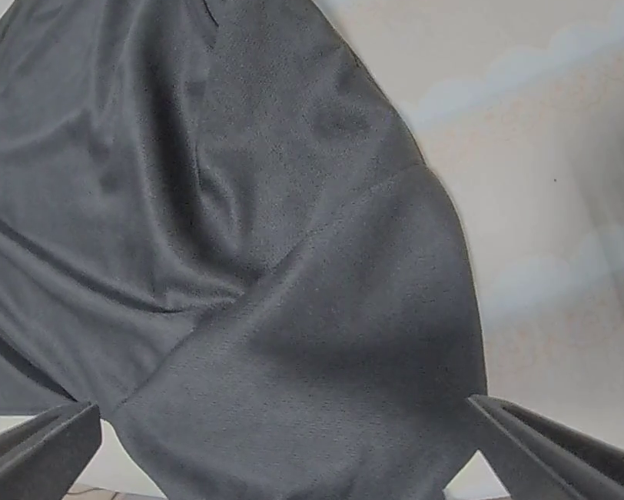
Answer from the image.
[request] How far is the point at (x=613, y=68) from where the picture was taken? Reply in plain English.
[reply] Relative to the camera, the point at (x=613, y=68) sits at a depth of 123 mm.
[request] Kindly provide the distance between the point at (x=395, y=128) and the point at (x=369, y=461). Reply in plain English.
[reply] Straight-line distance, the point at (x=395, y=128) to the point at (x=369, y=461): 122 mm.
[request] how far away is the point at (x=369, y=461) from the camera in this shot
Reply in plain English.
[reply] The z-distance from the camera to the point at (x=369, y=461) is 135 mm.
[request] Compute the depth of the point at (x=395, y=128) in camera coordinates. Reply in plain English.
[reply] The distance between the camera and the point at (x=395, y=128) comes out to 146 mm.
